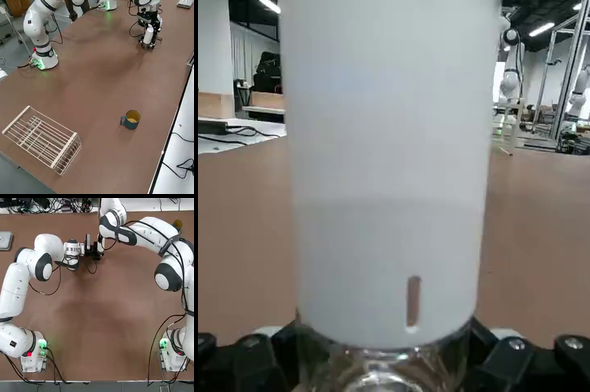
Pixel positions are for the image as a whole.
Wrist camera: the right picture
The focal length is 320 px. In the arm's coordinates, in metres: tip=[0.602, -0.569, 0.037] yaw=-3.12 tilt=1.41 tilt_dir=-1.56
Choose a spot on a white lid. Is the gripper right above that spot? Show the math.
White lid: pixel (391, 163)
Going straight down, the gripper lands at: (386, 367)
Gap right in the image ~ -0.002 m
Gap up in the image ~ -0.057 m (measured in the arm's xy plane; from this camera angle, the point appears above the landing spot)
Image right, in the arm's axes = (cos(yaw), sin(yaw)) = (cos(-3.12), sin(-3.12)) = (-1.000, -0.022)
Image up, in the arm's axes = (-sin(yaw), cos(yaw)) = (0.022, -1.000)
Move = gap right * image right + gap up * image up = -0.002 * (-1.000, -0.022) + (-0.057) * (0.022, -1.000) = (0.001, 0.057) m
Goal = tip + move = (0.602, -0.569) + (0.001, 0.057) = (0.603, -0.512) m
Length of the move = sqrt(0.001**2 + 0.057**2) = 0.057 m
Lined up (within 0.02 m)? 0.057 >= 0.02, so no
